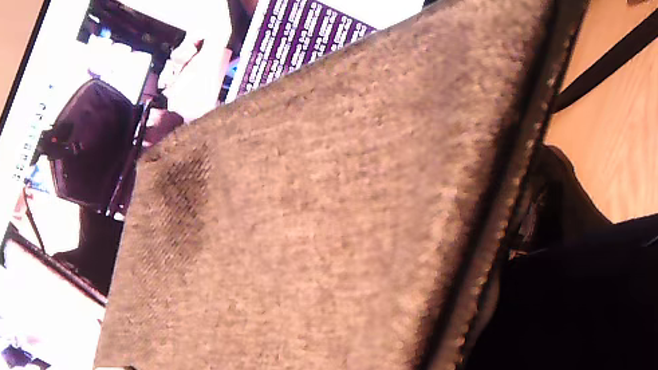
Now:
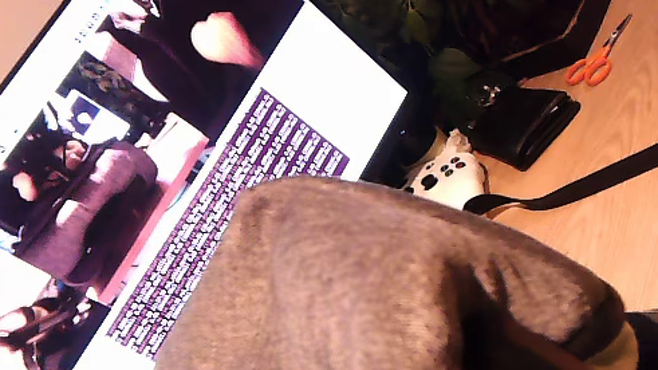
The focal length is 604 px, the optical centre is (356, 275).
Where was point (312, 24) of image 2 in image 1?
out of view
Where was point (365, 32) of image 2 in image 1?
out of view
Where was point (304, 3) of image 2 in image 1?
out of view
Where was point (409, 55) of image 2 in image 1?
out of view
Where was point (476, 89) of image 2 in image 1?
out of view
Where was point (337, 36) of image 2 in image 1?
out of view
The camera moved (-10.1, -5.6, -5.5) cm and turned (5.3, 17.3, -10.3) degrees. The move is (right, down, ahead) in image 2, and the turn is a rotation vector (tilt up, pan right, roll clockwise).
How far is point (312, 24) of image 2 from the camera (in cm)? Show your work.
In image 1: out of view, so can't triangulate
Depth ≈ 61.3 cm
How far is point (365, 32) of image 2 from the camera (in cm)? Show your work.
In image 1: out of view, so can't triangulate
Depth ≈ 66.4 cm
